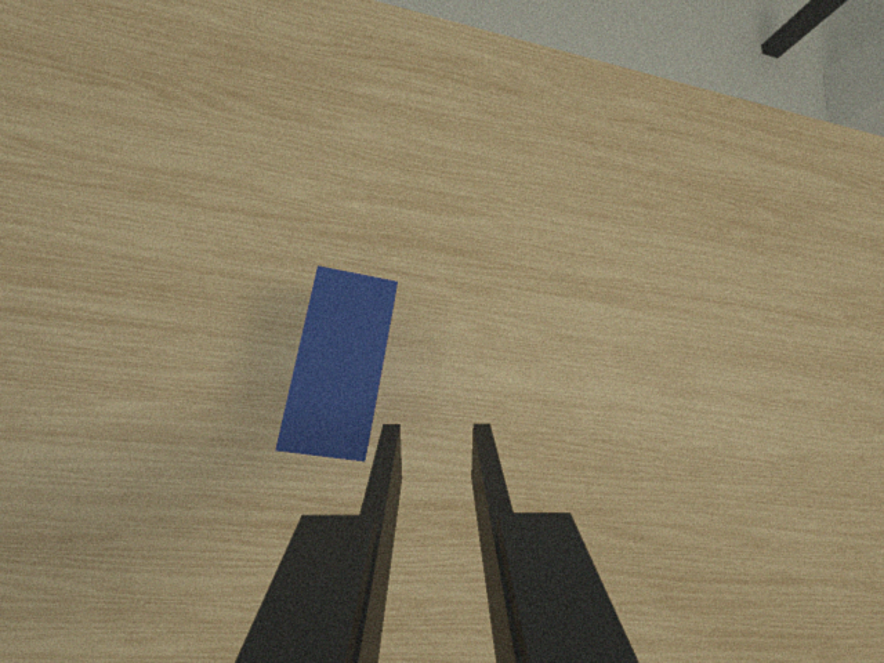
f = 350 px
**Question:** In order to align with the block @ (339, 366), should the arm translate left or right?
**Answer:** Left.

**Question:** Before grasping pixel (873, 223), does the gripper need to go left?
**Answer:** No.

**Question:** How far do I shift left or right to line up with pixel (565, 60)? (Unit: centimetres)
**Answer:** 9.7 centimetres right.

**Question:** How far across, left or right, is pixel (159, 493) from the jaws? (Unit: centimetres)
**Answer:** 13.8 centimetres left.

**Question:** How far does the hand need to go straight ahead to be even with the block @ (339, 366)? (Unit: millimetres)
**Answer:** ~38 millimetres.

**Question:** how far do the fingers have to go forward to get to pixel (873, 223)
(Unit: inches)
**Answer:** ~7.7 inches.

